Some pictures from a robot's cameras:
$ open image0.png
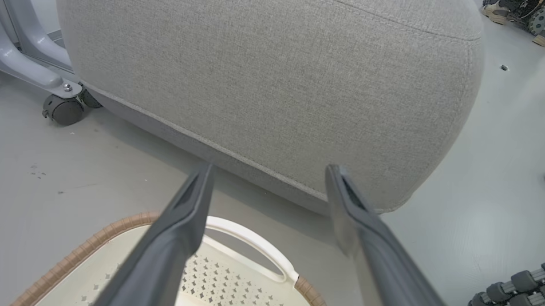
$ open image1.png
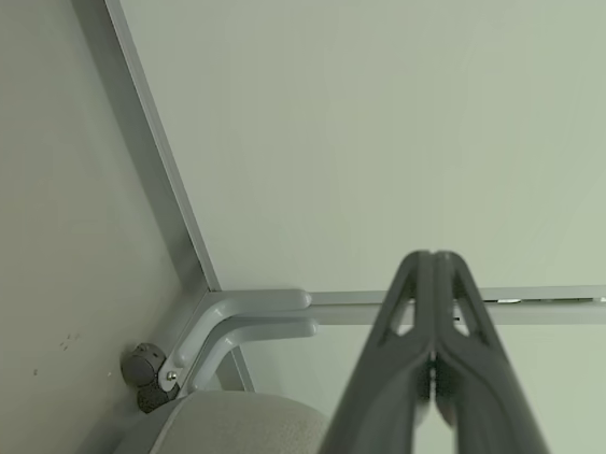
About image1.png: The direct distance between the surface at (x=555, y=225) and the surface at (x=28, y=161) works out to 71 cm.
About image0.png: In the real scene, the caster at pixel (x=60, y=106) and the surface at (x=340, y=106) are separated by 49 cm, point to point.
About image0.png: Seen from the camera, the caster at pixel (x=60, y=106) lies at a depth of 48 cm.
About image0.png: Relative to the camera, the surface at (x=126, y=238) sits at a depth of 25 cm.
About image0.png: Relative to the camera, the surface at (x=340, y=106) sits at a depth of 28 cm.
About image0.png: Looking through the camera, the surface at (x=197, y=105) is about 35 cm away.
